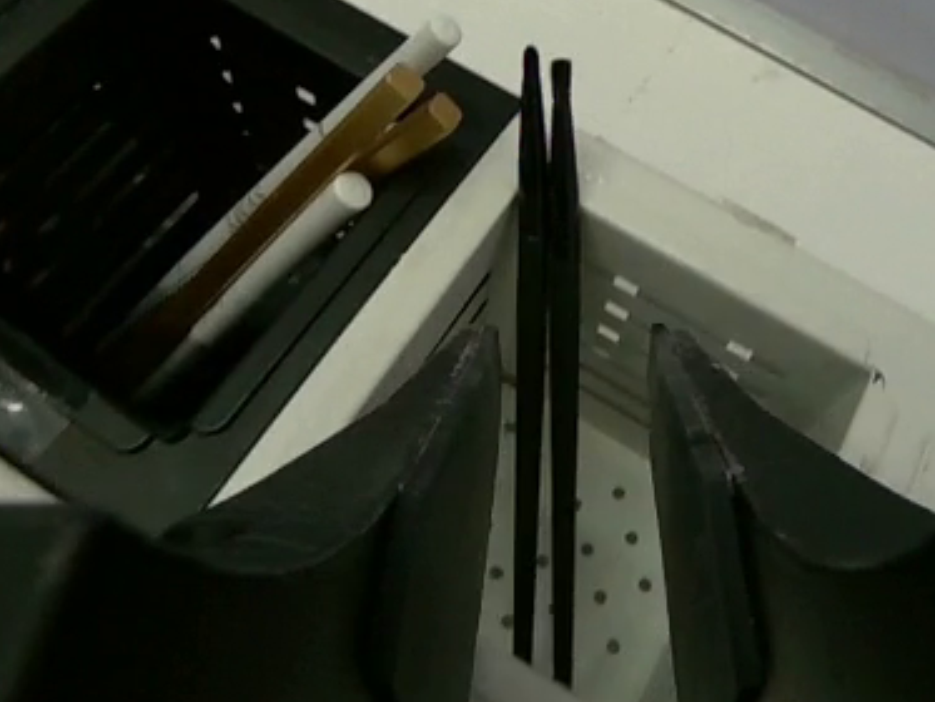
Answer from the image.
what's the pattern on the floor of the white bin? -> small round dark dots
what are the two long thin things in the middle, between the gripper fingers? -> a pair of black chopsticks
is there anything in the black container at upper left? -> yes, white and brown sticks or handles
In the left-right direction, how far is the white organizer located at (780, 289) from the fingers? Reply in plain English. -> For the white organizer located at (780, 289): 39 millimeters to the right.
